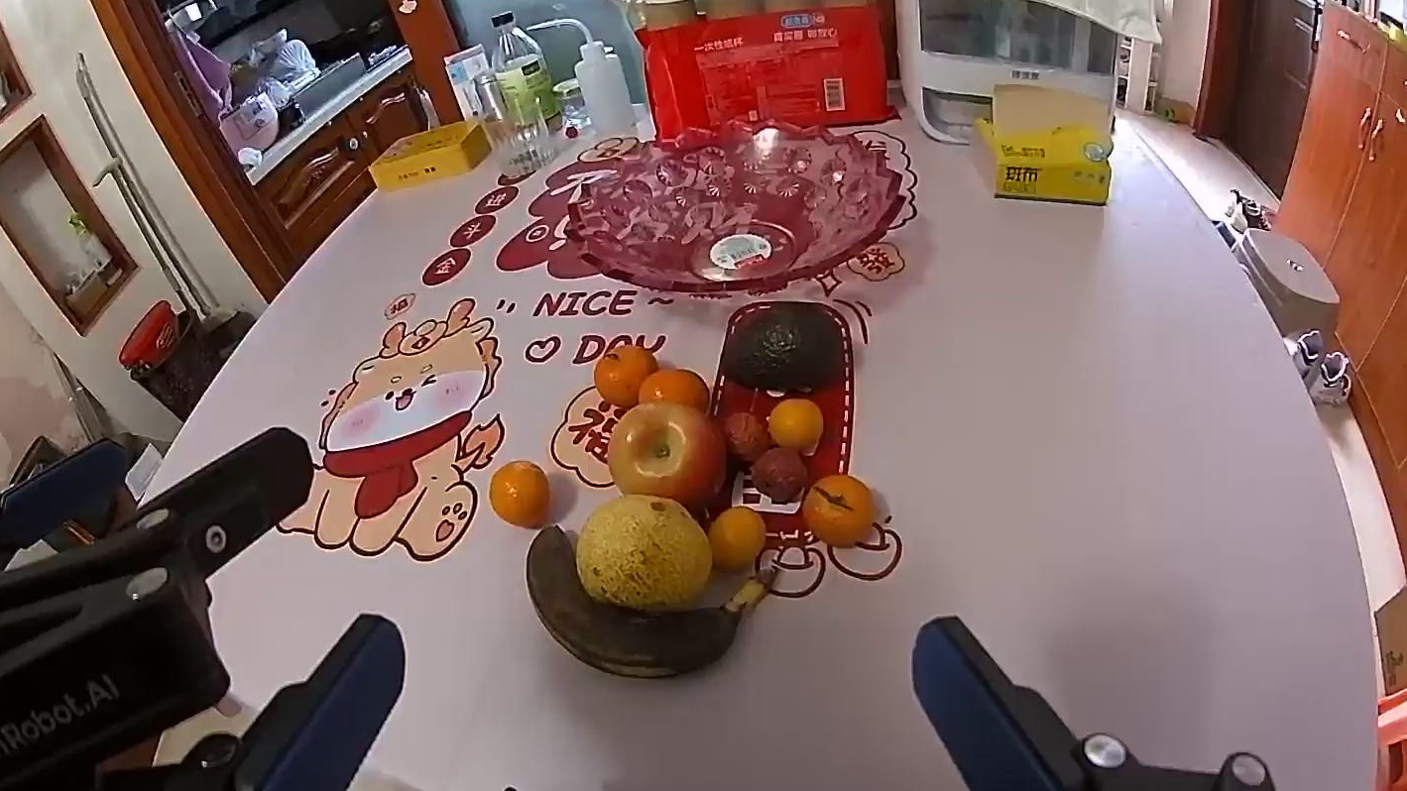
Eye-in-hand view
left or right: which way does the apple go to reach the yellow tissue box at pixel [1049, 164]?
right
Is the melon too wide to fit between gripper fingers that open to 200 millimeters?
no
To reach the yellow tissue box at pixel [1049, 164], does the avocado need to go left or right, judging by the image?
right
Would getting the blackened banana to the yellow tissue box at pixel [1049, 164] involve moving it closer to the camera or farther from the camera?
farther
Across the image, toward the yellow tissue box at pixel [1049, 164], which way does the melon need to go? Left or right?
right
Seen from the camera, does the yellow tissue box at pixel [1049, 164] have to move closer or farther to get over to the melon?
closer
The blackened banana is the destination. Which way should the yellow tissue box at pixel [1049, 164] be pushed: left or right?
left
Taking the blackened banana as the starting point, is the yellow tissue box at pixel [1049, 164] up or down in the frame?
up
